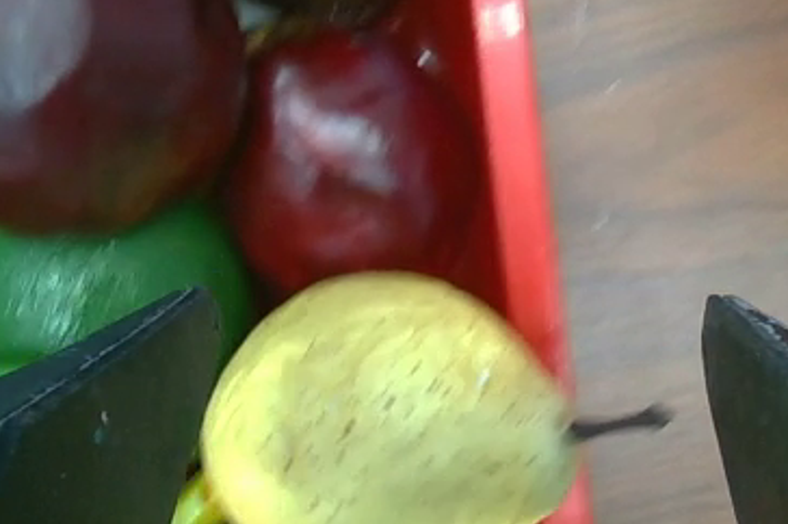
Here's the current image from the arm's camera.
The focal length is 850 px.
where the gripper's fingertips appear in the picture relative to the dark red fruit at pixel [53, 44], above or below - below
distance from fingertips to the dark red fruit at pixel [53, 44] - 8.8 cm
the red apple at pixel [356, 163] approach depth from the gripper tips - 6.2 cm
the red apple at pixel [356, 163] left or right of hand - left
